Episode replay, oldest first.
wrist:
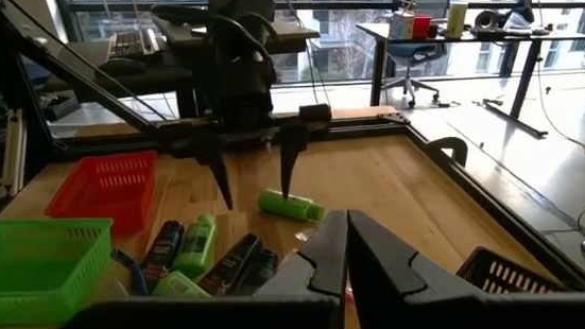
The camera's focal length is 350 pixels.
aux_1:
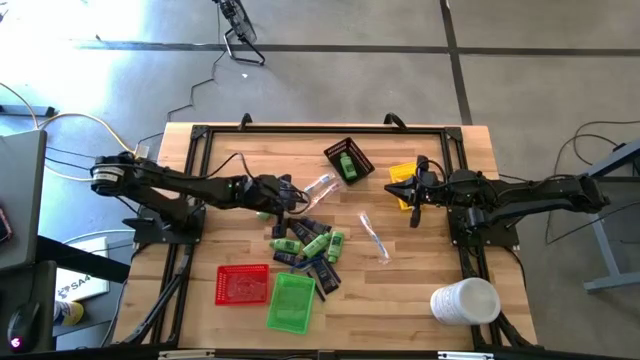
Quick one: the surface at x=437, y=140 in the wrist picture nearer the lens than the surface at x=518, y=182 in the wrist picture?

Yes.

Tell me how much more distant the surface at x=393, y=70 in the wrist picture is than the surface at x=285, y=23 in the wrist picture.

2.30 m.

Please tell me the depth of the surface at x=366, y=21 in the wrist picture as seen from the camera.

3.47 m.

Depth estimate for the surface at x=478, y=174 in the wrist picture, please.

2.22 m.

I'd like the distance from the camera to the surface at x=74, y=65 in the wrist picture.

0.67 m.

